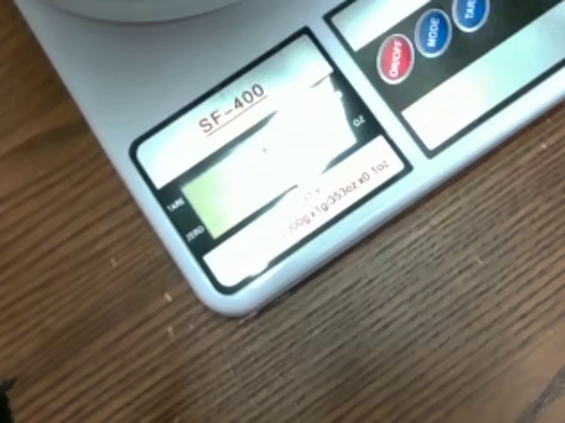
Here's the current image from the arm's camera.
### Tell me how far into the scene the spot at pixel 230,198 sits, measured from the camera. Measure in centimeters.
The depth is 17.5 cm.

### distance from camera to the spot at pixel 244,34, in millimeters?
Maybe 183 mm.

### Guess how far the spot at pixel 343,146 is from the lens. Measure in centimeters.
Somewhere near 17.5 cm.

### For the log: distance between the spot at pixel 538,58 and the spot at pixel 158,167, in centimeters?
I'd say 12.0 cm.

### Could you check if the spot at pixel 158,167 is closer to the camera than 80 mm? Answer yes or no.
No

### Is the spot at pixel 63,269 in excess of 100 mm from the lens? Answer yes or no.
Yes

